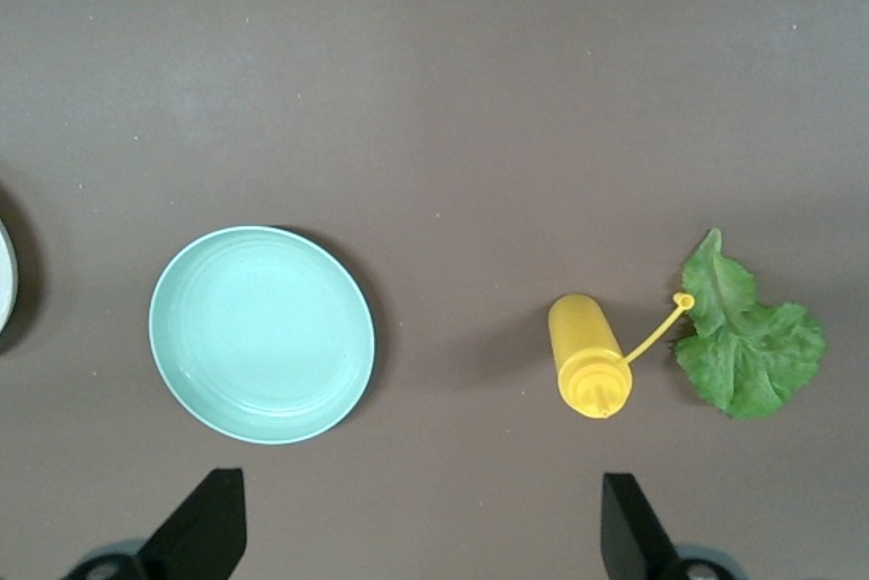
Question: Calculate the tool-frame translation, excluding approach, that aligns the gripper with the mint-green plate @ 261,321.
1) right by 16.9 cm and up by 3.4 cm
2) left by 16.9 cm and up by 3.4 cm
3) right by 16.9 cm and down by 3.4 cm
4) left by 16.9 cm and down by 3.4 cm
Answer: 4

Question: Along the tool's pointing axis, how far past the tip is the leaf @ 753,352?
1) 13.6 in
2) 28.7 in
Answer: 1

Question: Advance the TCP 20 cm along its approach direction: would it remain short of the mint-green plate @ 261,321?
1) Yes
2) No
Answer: 1

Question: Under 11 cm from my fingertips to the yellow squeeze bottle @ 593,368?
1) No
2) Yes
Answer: 1

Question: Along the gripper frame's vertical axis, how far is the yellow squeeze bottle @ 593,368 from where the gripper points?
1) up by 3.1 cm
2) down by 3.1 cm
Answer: 2

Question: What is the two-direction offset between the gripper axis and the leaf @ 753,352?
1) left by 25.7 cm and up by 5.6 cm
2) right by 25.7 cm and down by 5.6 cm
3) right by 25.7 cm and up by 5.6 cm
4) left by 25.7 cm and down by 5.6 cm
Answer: 2

